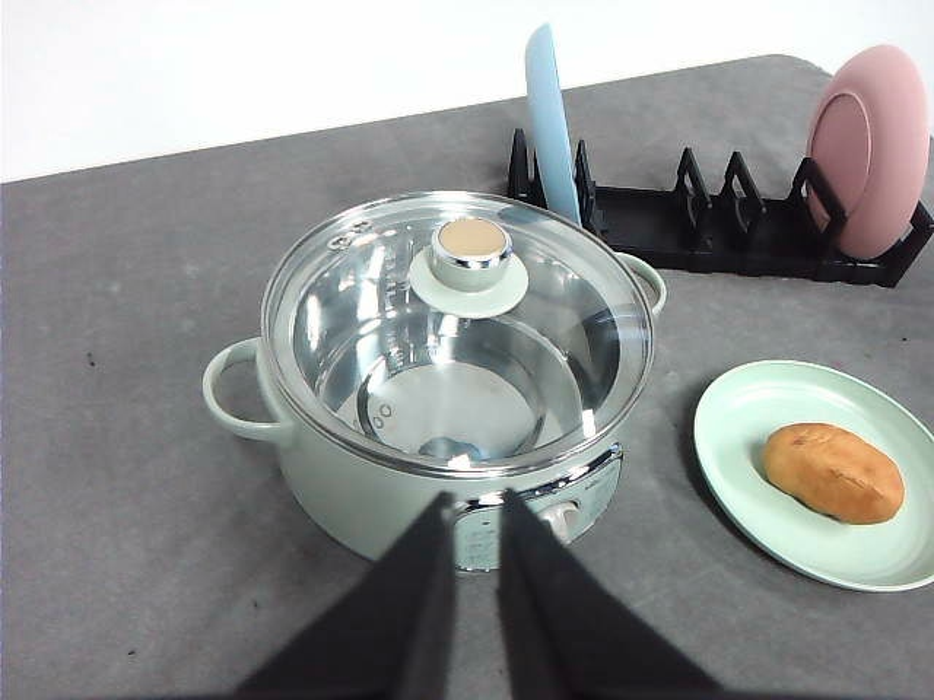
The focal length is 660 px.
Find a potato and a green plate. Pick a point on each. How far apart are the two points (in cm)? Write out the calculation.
Potato: pixel (832, 473), depth ≈ 47.0 cm
Green plate: pixel (730, 436), depth ≈ 54.4 cm
Offset in the image plane ≈ 4.7 cm
Depth offset = 54.4 - 47.0 = 7.4 cm
Straight-line distance = √(offset in the image plane² + depth offset²) = √(4.7² + 7.4²) = 8.8 cm
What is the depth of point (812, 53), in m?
1.15
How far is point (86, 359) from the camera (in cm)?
54.2
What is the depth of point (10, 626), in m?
0.40
